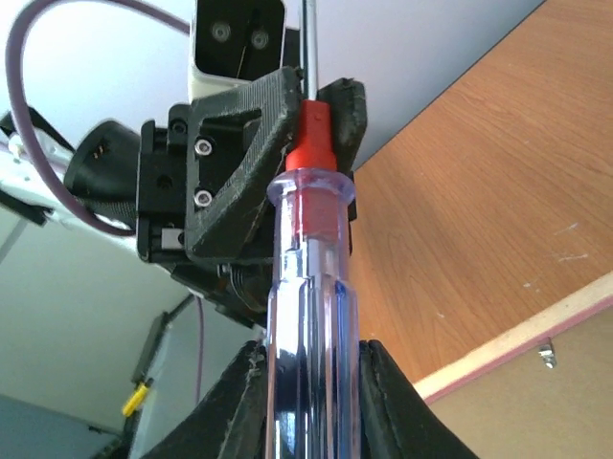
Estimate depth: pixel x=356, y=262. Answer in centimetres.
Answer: Its depth is about 51.6 centimetres.
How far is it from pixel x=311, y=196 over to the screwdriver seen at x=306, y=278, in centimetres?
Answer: Just about 2.2 centimetres.
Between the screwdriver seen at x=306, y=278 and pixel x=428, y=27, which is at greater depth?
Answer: That's pixel x=428, y=27.
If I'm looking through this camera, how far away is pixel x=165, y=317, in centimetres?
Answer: 93.9 centimetres or so.
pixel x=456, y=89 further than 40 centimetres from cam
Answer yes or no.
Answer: Yes.
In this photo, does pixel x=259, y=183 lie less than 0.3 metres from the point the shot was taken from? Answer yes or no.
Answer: Yes.
